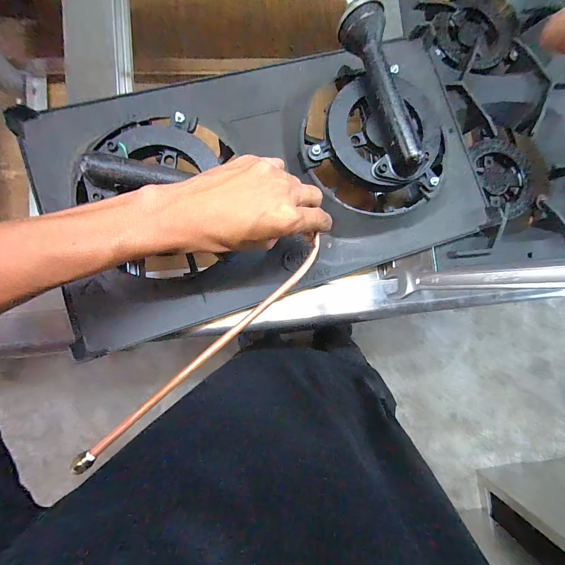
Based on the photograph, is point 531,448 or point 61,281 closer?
point 61,281

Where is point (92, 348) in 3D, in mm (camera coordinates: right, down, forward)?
(-208, 72, 327)

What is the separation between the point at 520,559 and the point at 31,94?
88.26 inches

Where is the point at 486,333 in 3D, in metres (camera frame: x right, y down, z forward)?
(0.965, 0.239, 1.359)

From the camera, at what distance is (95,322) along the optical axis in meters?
0.33

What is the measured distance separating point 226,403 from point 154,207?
0.23 metres

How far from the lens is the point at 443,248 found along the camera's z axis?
0.39m

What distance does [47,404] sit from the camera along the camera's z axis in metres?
0.40

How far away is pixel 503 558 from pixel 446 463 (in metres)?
0.39

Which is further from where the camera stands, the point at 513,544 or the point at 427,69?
the point at 513,544

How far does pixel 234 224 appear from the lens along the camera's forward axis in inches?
8.92

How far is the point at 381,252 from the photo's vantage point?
37.3 cm

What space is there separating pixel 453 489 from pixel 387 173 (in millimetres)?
1627

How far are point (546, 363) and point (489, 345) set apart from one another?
36.7cm

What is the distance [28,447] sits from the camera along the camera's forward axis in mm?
379

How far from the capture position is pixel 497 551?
1.28m

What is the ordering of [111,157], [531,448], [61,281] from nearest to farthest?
[61,281] < [111,157] < [531,448]

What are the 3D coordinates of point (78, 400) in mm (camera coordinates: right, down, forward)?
(-293, 168, 431)

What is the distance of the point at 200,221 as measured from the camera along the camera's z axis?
0.23 metres

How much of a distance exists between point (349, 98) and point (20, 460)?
1.914 feet

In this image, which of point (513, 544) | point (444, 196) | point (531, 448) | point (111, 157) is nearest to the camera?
point (111, 157)

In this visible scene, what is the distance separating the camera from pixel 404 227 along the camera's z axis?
37.5 centimetres
